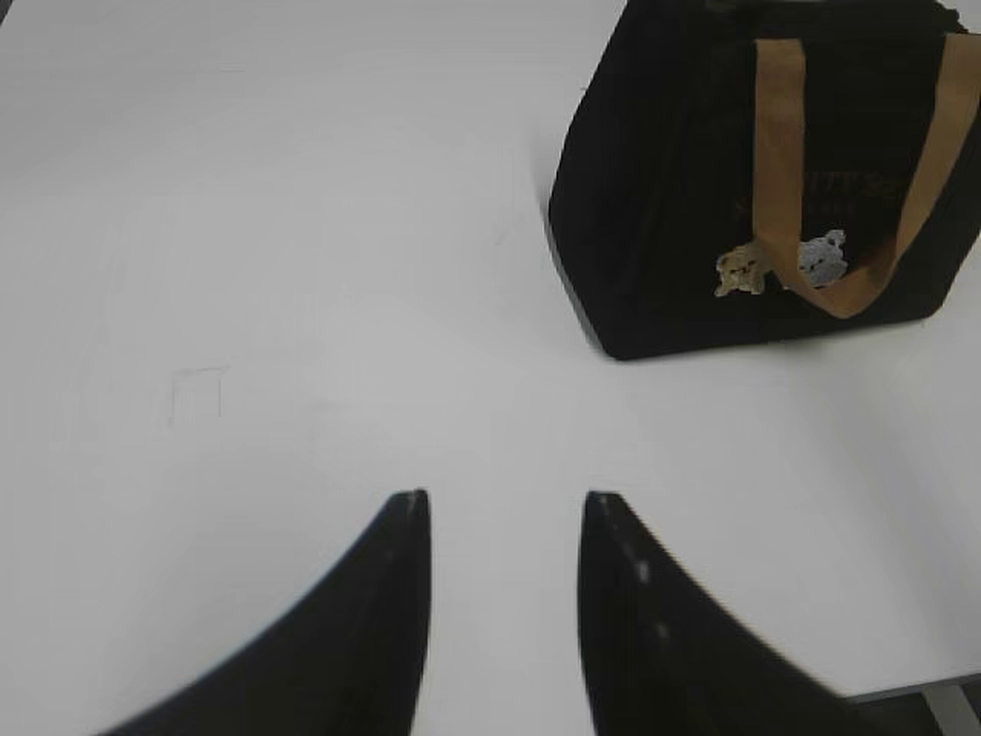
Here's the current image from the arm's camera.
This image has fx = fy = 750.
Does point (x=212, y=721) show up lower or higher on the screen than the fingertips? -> lower
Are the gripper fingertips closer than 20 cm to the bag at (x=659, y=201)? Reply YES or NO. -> NO
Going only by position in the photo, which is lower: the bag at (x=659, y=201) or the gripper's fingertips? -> the gripper's fingertips
